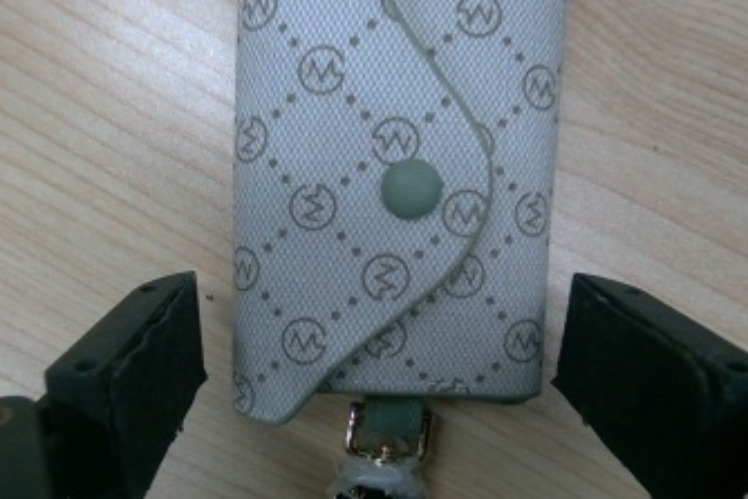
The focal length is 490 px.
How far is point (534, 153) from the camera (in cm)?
9.2
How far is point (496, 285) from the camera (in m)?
0.091
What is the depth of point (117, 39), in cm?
11.0
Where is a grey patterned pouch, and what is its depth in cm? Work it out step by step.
Position in the image: (390, 303)
Opposite edges: (235, 209), (546, 212)
Size in pixels = sqrt((546 - 235)**2 + (212 - 209)**2) = 311 px
Physical size ~ 5.9 cm
Depth = focal length * physical size / size in pixels = 490 * 5.9 / 311 = 9.3 cm
